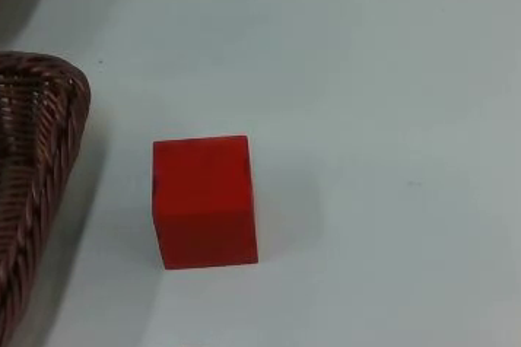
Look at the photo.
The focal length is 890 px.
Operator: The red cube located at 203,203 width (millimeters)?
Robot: about 49 millimeters
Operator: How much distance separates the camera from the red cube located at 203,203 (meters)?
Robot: about 0.432 meters
